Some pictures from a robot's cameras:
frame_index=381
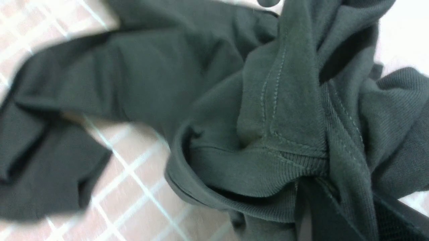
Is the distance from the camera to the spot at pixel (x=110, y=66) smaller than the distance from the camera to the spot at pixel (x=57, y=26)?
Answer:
Yes
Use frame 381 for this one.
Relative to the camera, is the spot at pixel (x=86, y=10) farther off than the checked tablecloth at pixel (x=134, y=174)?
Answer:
Yes
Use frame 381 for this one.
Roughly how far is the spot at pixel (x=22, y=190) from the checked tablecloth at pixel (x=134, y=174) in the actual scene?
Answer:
11.8 cm
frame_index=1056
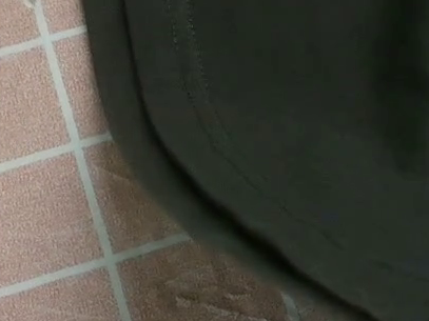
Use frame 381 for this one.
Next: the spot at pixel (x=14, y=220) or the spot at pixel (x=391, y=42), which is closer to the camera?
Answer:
The spot at pixel (x=14, y=220)
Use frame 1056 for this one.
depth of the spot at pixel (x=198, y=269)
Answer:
28.4 cm
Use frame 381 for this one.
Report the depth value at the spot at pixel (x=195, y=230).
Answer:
30.9 cm
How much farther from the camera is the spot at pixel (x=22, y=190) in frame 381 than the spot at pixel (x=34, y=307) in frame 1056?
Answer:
4.4 cm
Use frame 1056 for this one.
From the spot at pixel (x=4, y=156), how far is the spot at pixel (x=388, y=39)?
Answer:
12.4 cm
